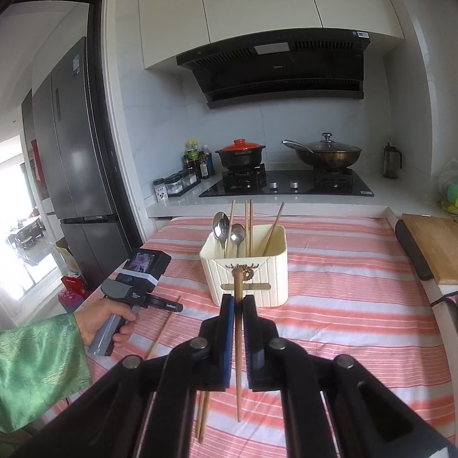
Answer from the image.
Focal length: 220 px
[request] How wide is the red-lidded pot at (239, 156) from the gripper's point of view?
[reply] 0.204 metres
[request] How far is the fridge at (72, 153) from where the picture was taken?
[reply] 0.893 metres
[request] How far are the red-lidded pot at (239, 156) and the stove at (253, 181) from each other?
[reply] 0.139 metres
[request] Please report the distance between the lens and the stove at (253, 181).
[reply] 1.010 metres
